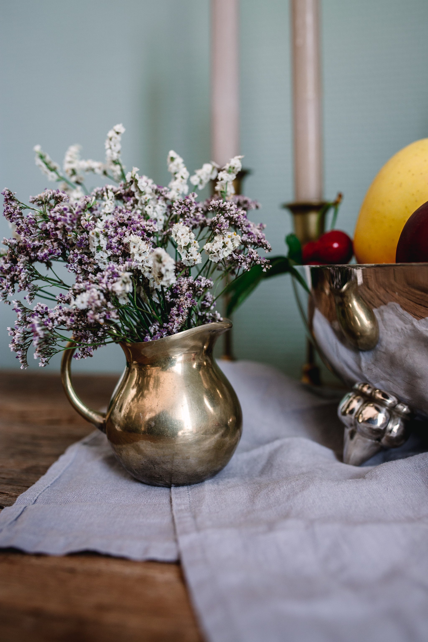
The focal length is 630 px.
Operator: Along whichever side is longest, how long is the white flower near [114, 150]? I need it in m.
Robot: Around 0.034 m, longest side.
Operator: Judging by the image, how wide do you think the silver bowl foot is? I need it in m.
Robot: About 0.048 m.
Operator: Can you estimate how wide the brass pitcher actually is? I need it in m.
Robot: About 0.092 m across.
